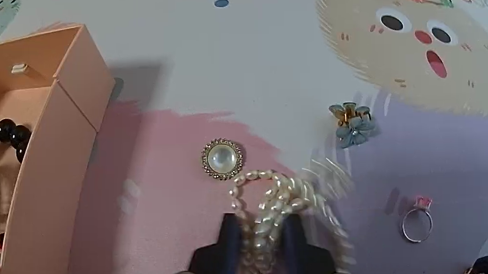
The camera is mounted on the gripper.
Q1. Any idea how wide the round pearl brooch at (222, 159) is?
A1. It measures about 22 mm.

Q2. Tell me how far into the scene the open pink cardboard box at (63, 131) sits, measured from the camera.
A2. Looks like 117 mm.

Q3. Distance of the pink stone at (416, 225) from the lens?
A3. Maybe 128 mm.

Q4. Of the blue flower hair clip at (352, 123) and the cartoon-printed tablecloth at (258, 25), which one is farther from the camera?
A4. The cartoon-printed tablecloth is farther.

